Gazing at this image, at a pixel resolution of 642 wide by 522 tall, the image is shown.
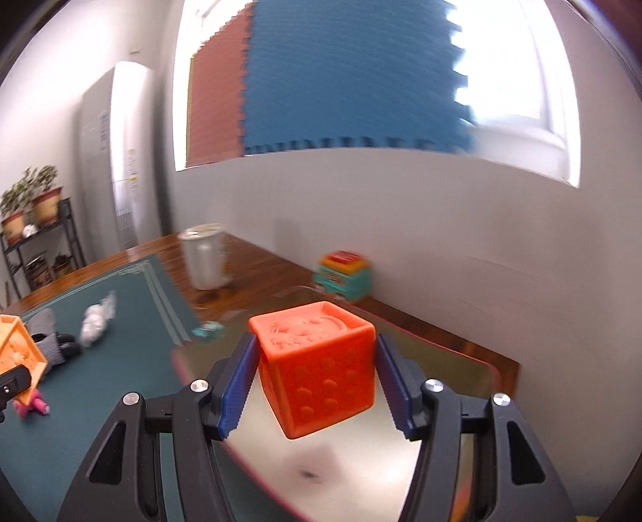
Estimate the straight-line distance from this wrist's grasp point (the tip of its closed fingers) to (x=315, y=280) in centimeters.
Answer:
26.4

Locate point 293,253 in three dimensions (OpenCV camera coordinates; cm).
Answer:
(-4.7, -4.0, 49.9)

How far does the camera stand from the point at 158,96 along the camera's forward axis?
38.46 inches

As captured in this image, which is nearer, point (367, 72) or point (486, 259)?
point (486, 259)

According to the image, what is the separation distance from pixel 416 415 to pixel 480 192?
245 millimetres

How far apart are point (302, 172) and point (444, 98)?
267mm

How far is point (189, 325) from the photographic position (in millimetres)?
313

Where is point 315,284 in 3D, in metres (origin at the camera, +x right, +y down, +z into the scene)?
(-0.002, 0.018, 0.417)

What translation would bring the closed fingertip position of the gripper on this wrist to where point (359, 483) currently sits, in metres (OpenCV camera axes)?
(0.031, 0.120, 0.003)

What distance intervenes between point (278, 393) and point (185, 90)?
1269mm

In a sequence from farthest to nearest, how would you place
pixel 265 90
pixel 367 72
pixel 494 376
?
pixel 265 90, pixel 367 72, pixel 494 376

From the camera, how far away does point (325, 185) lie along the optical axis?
0.378 meters

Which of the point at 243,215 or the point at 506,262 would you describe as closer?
the point at 506,262

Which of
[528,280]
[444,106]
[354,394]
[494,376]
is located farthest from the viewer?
[444,106]

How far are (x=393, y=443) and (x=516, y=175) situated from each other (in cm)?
27.8

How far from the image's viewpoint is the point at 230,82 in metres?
0.530

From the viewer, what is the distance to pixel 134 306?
0.350 m

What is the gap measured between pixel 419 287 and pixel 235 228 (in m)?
0.530

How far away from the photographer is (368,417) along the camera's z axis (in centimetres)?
18.9

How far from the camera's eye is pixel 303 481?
0.446 ft

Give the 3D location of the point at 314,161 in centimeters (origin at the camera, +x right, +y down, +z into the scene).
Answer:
(-0.3, -18.3, 37.6)

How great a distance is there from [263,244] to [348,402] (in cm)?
50.8

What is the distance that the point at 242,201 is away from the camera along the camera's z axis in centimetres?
59.4

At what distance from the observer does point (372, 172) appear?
0.307 meters

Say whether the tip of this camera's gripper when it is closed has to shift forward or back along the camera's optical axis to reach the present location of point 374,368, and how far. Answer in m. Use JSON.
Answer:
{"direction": "back", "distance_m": 0.020}

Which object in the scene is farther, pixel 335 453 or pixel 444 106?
pixel 444 106

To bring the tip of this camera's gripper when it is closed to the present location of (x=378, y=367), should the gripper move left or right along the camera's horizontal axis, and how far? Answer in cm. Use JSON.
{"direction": "right", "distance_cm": 2.7}
